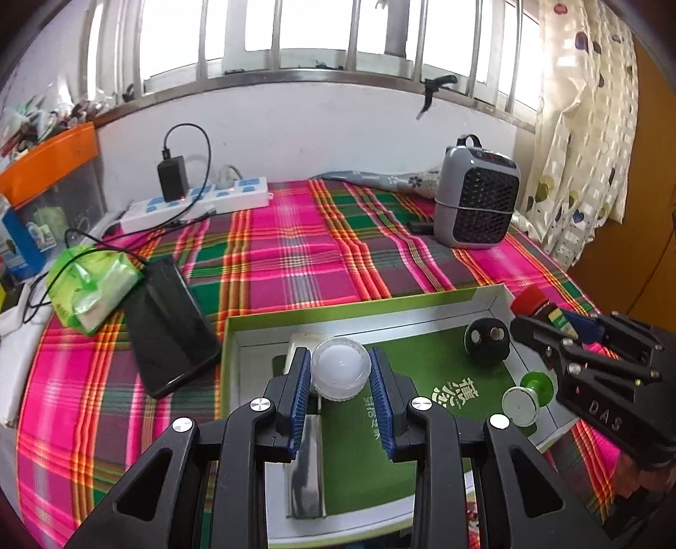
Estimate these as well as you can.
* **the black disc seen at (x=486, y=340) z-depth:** 18.1 cm.
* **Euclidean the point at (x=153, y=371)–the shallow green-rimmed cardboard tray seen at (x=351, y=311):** 16.0 cm.
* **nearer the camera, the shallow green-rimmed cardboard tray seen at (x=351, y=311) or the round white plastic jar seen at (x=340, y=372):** The round white plastic jar.
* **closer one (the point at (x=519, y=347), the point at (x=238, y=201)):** The point at (x=519, y=347).
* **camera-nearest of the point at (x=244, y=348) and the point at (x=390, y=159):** The point at (x=244, y=348).
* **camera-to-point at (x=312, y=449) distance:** 12.9 cm.
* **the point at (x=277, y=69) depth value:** 33.7 cm.
